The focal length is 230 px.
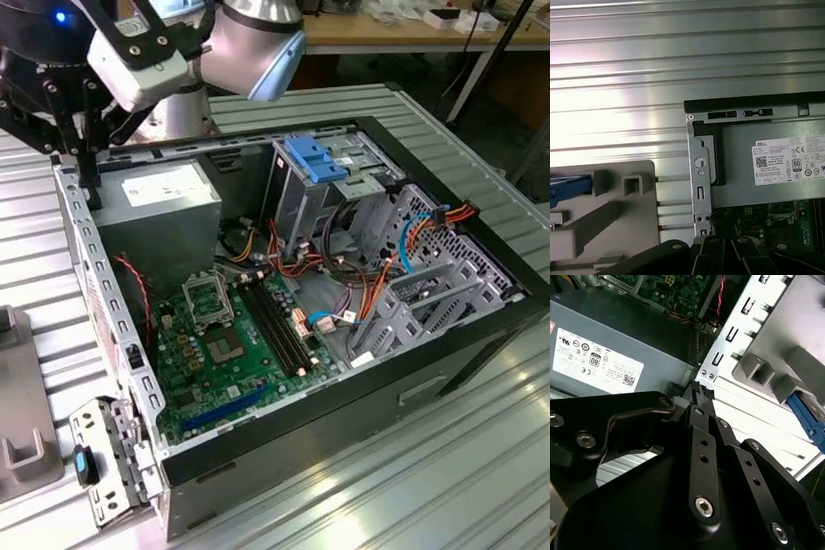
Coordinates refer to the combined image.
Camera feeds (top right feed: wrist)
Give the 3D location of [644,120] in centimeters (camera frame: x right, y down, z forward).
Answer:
(-7.1, -2.8, 38.2)

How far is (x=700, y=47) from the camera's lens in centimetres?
38.2

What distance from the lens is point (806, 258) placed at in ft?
0.32

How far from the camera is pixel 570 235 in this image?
231 mm

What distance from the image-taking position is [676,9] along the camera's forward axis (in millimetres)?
388

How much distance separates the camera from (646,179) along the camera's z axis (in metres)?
0.35

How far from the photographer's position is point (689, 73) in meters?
0.38

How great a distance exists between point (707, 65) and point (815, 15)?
0.676ft

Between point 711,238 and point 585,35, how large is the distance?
0.40 metres

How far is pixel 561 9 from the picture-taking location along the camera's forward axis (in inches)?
15.73

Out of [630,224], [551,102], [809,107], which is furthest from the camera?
[551,102]

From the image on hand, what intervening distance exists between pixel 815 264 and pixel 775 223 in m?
0.28

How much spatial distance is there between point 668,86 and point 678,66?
3.8cm

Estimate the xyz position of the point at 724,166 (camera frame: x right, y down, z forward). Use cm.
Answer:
(3.4, 2.6, 20.6)

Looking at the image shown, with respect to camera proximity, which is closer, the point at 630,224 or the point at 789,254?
the point at 789,254

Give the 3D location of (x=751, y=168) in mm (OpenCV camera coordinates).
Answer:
(62, 29, 212)

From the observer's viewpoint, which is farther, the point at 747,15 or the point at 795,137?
the point at 747,15

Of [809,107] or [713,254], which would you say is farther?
[809,107]

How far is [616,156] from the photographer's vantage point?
1.254 ft

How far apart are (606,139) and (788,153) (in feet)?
0.94

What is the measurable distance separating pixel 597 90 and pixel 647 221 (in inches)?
9.14

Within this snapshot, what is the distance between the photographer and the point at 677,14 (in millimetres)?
387

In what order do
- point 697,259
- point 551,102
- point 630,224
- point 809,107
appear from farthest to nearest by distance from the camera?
point 551,102 → point 630,224 → point 809,107 → point 697,259
